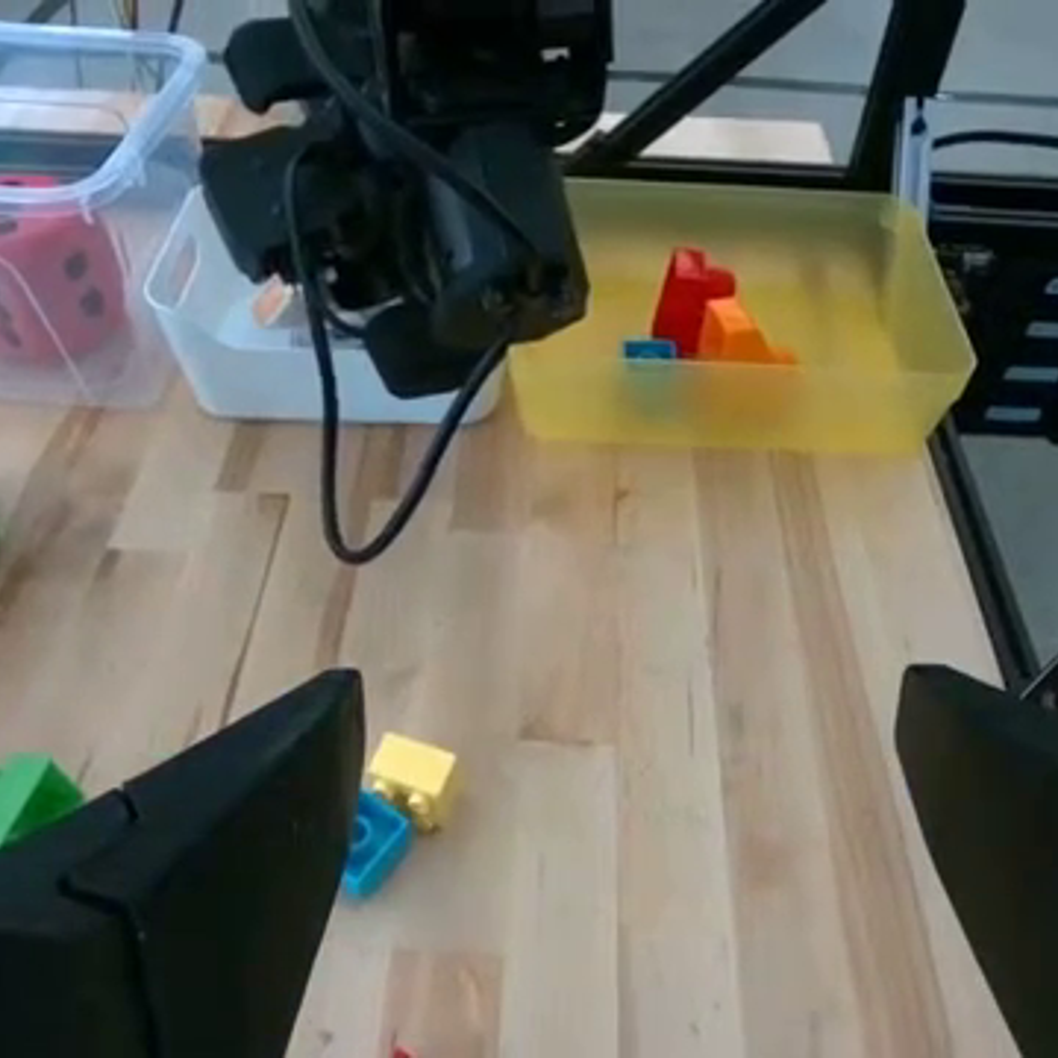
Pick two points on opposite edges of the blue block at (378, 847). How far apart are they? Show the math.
Real size ≈ 3.5 cm
Edges: (369, 894), (388, 802)
Apparent size = sqrt((388 - 369)^2 + (894 - 802)^2) = 94 px
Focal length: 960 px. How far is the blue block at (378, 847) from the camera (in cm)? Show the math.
Distance = focal length * real size / apparent size = 960 * 3.5 / 94 = 35.7 cm
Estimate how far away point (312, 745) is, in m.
0.089
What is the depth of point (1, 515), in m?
0.503
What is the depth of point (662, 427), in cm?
54.0
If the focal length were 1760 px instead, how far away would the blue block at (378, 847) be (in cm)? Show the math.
Distance = focal length * real size / apparent size = 1760 * 3.5 / 94 = 65.5 cm
